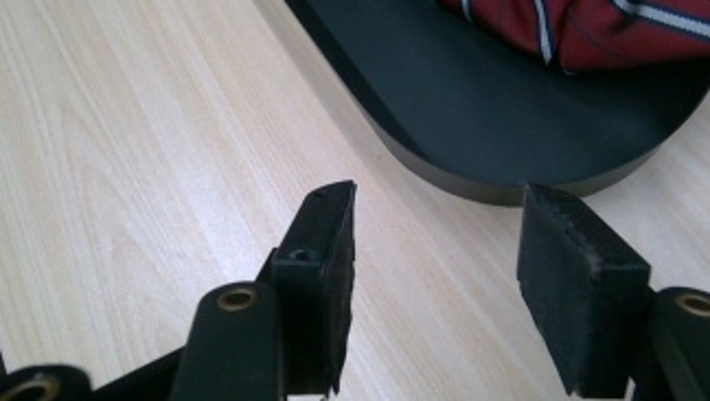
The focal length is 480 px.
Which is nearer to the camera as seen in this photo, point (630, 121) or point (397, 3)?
point (630, 121)

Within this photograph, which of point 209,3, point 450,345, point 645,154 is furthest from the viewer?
point 209,3

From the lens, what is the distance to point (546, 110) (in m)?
0.202

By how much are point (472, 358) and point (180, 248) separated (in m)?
0.138

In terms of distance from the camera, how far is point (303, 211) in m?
0.090

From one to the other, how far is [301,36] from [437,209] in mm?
117

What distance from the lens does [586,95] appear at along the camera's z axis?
7.87 inches

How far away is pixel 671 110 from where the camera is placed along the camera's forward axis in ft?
0.616

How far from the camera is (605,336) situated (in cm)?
6.9

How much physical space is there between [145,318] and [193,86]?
0.117 meters

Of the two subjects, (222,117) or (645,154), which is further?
(222,117)

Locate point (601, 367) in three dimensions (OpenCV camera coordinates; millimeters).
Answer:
(37, 25, 70)

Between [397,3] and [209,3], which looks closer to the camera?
[397,3]

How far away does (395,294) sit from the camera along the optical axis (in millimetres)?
198

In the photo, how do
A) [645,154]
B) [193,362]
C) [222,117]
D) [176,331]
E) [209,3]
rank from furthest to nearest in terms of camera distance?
[209,3] → [222,117] → [176,331] → [645,154] → [193,362]

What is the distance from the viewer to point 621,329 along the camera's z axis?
2.67 inches

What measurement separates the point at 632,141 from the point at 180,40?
0.760ft

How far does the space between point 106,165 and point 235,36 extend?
0.094m

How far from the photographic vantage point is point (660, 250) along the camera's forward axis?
0.178 m

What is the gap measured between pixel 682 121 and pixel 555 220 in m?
0.121

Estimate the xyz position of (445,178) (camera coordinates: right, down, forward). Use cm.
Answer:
(3.6, -0.9, 18.5)

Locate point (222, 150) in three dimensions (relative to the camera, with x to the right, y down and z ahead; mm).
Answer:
(-64, -25, 238)

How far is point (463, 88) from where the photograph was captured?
0.214m
